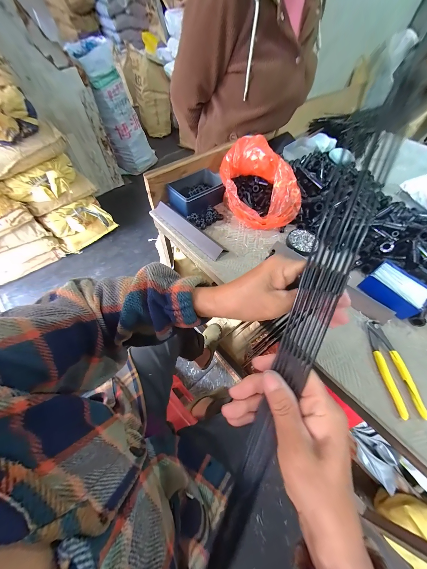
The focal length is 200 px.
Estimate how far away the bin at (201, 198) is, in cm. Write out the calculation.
Edge pixels: (168, 203), (221, 181)
Actual size ~ 16.5 cm
Size in pixels = sqrt((221 - 168)**2 + (203 - 181)**2) = 57 px
Distance = focal length * actual size / size in pixels = 200 * 16.5 / 57 = 57.9 cm
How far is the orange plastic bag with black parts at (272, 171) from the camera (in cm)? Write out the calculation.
Edge pixels: (259, 134), (259, 230)
Actual size ~ 25.8 cm
Size in pixels = 230 - 134 = 96 px
Distance = focal length * actual size / size in pixels = 200 * 25.8 / 96 = 53.8 cm
